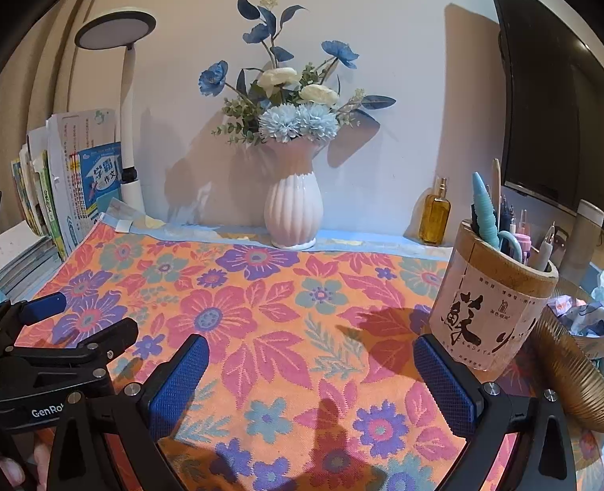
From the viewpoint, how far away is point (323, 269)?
0.32 meters

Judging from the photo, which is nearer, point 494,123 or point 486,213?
point 486,213

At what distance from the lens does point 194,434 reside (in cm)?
11.7

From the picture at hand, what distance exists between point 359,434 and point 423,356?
0.291ft

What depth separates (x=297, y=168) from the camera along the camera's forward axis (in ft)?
1.11

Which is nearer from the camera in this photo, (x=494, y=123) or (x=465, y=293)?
(x=465, y=293)

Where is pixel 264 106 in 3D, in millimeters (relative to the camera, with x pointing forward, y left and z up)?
(337, 60, 219)

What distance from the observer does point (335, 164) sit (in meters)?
0.43

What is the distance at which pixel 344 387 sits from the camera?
0.534ft

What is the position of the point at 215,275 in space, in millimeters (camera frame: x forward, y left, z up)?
(302, 112, -37)

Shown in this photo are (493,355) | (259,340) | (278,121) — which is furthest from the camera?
(278,121)

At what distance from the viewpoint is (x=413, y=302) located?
0.26 metres

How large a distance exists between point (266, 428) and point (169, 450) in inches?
2.86

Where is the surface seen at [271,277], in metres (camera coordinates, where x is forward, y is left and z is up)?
(0.300, 0.038, -0.040)

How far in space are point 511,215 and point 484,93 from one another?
1.277ft

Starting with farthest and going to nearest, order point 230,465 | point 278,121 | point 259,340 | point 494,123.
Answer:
point 494,123
point 278,121
point 259,340
point 230,465

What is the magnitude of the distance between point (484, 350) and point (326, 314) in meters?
0.16

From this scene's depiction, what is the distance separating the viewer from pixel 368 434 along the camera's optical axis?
4.89 inches

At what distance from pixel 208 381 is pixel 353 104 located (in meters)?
0.44

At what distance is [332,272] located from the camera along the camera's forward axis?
1.036 feet

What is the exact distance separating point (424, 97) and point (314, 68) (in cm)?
20.3

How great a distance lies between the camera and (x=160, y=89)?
1.238ft

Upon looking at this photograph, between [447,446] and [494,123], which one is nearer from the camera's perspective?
[447,446]
